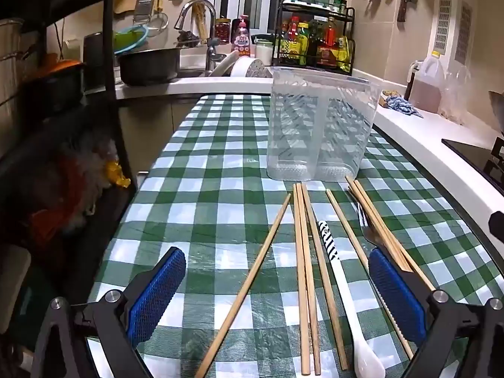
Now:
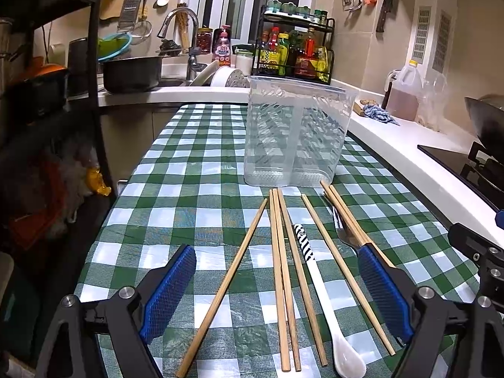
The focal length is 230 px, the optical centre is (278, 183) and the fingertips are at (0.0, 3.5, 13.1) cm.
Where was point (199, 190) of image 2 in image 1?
[220, 184]
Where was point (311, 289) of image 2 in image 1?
[335, 290]
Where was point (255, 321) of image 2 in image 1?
[276, 322]
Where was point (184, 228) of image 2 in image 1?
[205, 225]
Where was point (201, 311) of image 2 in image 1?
[222, 312]
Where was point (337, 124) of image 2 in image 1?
[362, 117]
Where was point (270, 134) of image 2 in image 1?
[294, 126]
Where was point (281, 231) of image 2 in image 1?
[305, 228]
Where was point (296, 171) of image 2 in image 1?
[321, 164]
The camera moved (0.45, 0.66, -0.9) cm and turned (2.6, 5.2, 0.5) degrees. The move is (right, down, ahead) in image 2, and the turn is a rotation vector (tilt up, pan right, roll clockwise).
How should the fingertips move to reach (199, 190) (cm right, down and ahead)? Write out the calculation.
Same point in image 1: (220, 184)
Lens distortion: small
With the camera's turn undone = (220, 184) rotated by (-2.6, -5.2, -0.5) degrees = (197, 195)
Disparity in y = 195 - 190 = 5 px, too small to triangulate
Depth ≈ 30.6 cm
Right of the camera ≈ -11.0 cm
Down from the camera ≈ 1.0 cm
Offset = (right, down, depth) - fingertips = (-11.0, 1.0, 30.6) - (0.0, 3.5, 13.1) = (-11.0, -2.5, 17.5) cm
Between the fingers? no
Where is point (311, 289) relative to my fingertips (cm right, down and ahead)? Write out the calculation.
Same point in image 1: (335, 290)
Lens distortion: too large to triangulate
Depth ≈ 19.8 cm
Right of the camera ≈ 3.1 cm
Down from the camera ≈ 10.0 cm
Offset = (right, down, depth) - fingertips = (3.1, 10.0, 19.8) - (0.0, 3.5, 13.1) = (3.1, 6.5, 6.7) cm
Between the fingers? no
